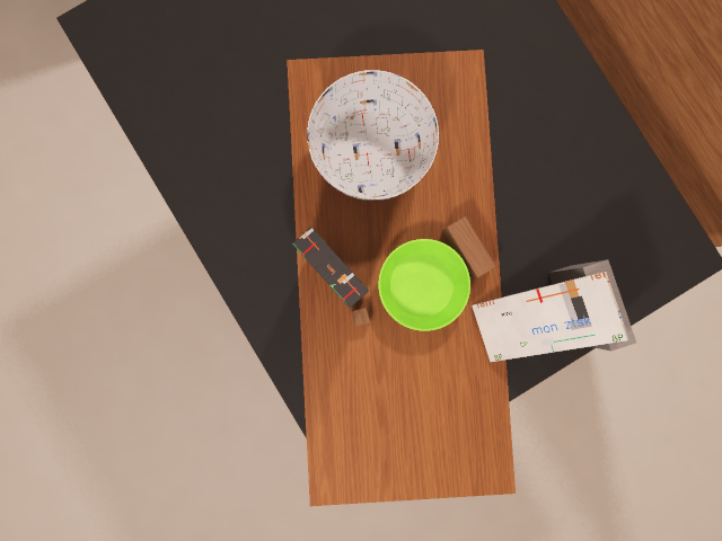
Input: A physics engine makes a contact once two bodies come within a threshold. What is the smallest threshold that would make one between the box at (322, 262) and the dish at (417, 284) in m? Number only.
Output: 0.018
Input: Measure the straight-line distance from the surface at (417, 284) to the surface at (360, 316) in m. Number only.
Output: 0.098
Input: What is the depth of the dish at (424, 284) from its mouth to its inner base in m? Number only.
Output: 0.031
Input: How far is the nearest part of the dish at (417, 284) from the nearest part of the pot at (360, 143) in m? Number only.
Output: 0.068
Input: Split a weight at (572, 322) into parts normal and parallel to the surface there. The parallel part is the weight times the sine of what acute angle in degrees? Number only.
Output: 45
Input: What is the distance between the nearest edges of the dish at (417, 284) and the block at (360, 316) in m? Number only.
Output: 0.027
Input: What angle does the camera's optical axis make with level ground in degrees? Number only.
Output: 87
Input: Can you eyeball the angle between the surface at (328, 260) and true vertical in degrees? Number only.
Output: 90
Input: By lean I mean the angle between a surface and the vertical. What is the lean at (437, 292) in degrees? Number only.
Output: 90
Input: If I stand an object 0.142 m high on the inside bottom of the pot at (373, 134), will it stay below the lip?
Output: No.
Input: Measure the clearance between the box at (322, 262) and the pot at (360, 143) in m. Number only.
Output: 0.069
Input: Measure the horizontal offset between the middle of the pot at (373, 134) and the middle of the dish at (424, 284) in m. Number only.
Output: 0.213
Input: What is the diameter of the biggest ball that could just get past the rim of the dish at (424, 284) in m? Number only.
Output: 0.125
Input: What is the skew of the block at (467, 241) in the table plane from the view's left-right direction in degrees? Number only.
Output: 59
